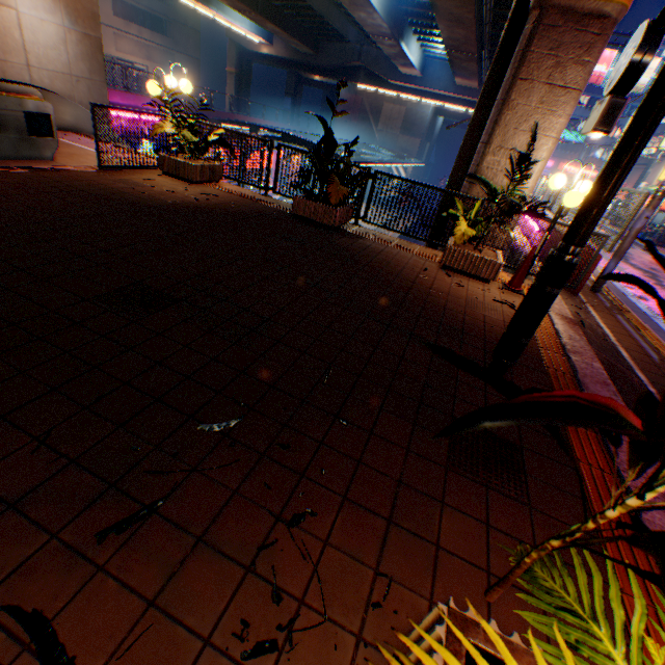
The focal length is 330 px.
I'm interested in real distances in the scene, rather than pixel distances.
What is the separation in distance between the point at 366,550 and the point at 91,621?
1.23 m

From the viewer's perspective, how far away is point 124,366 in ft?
8.30

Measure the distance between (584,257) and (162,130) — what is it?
9.34m

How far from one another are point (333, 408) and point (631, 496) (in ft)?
6.94

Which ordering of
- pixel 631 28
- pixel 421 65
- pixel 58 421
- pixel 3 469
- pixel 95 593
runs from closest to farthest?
1. pixel 95 593
2. pixel 3 469
3. pixel 58 421
4. pixel 421 65
5. pixel 631 28

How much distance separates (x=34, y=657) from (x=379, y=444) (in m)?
1.92

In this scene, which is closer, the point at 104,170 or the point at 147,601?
the point at 147,601

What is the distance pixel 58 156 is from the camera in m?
7.41

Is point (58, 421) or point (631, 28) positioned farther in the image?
point (631, 28)

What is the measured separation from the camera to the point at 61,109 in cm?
962

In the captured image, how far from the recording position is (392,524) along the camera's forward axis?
76.4 inches

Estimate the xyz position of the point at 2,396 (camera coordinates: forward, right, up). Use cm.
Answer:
(209, -208, -40)

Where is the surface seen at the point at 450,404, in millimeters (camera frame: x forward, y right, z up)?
(2996, 1063, -651)

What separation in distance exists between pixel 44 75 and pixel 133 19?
38122mm

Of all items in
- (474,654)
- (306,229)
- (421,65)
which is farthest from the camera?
(421,65)

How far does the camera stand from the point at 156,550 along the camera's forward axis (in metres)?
1.58

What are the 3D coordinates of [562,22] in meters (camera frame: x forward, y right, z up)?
(5.97, 4.13, 5.57)

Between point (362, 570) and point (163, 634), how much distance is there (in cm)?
91

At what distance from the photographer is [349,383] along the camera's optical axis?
2.93 meters

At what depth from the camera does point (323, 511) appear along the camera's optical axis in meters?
1.92

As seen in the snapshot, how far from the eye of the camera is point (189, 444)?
2.09 meters

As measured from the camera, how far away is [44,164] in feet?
21.7
